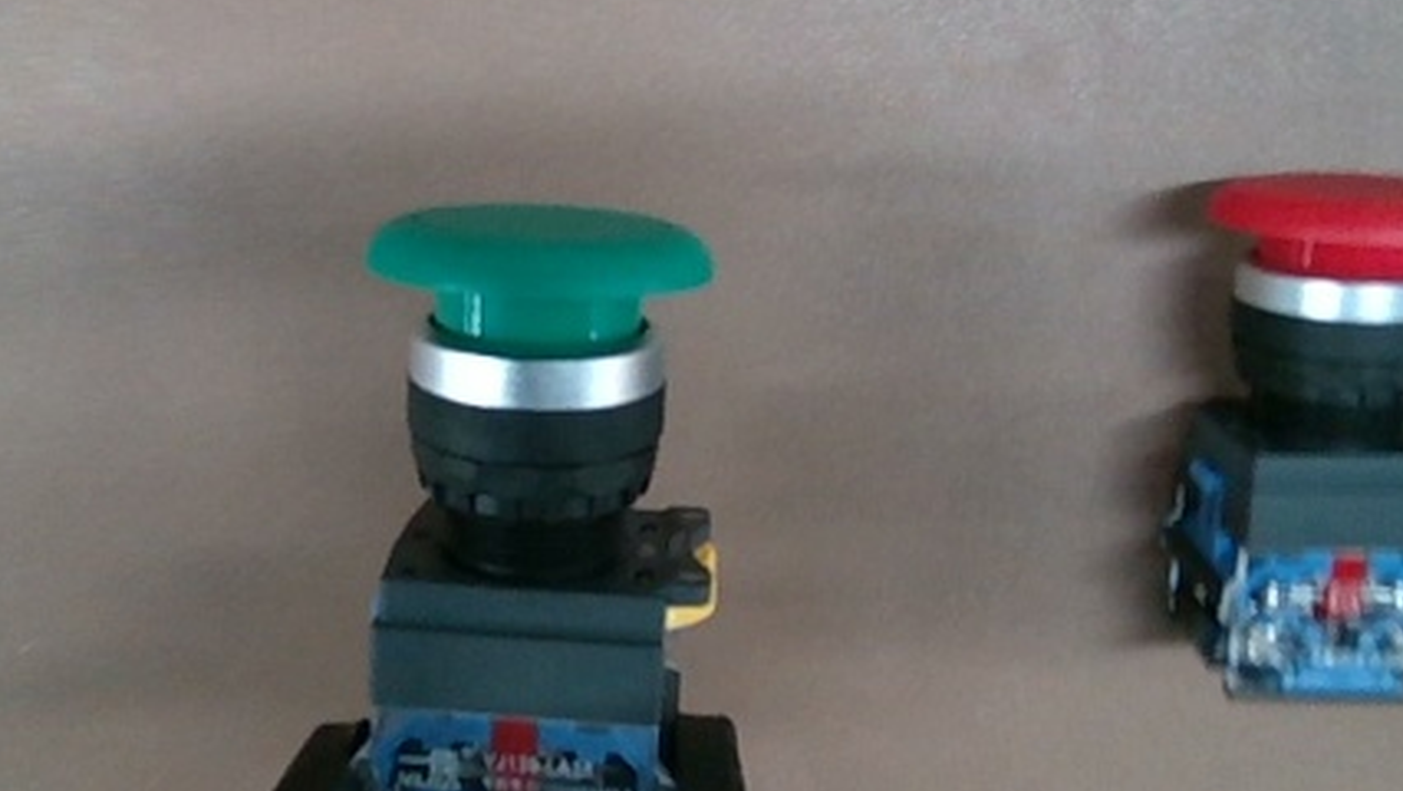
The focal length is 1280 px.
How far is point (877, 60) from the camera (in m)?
0.207
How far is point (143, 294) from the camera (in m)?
0.230
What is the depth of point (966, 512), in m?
0.221
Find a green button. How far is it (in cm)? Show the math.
Position in the image: (538, 268)
Edges: (380, 280), (713, 280)
Size in the image = 713 - 380 = 333 px
Physical size ≈ 3.8 cm
Distance from the camera = focal length · physical size / size in the image = 1280 · 3.8 / 333 = 14.6 cm
